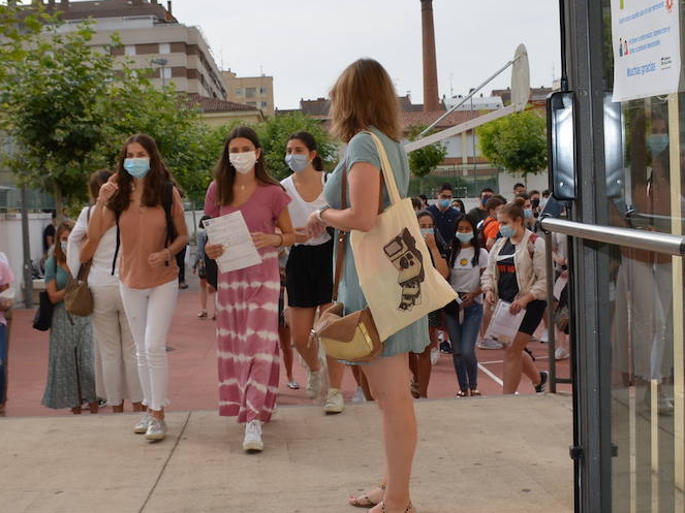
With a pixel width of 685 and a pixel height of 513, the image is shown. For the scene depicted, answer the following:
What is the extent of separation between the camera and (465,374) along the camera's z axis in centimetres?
937

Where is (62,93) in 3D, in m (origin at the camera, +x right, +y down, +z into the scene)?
(-5.51, -3.21, 22.13)

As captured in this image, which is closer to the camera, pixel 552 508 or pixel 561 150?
pixel 561 150

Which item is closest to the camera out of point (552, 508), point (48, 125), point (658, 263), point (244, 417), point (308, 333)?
point (658, 263)

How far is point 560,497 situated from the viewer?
16.8 feet

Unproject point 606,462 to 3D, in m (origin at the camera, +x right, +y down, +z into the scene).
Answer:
(0.63, 0.49, 2.69)

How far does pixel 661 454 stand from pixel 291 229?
445 centimetres

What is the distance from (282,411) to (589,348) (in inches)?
188

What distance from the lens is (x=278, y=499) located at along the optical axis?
523 centimetres

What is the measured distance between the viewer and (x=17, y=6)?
12445 mm

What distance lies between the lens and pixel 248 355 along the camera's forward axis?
6566 mm

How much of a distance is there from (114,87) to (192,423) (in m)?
18.1

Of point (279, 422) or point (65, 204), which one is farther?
point (65, 204)

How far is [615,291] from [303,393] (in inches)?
283

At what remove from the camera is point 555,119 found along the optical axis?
2.74 meters

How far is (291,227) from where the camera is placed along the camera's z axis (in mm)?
6732

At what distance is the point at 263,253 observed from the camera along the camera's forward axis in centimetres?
658

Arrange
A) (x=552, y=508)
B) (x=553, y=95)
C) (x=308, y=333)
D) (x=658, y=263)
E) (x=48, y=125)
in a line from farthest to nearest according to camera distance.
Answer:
1. (x=48, y=125)
2. (x=308, y=333)
3. (x=552, y=508)
4. (x=553, y=95)
5. (x=658, y=263)

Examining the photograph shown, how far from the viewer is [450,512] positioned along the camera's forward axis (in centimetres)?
494

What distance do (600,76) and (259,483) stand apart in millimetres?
3446

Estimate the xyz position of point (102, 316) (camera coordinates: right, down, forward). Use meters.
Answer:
(-1.64, 0.41, 7.68)

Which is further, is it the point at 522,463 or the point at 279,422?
the point at 279,422

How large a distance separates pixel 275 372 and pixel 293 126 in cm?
6839
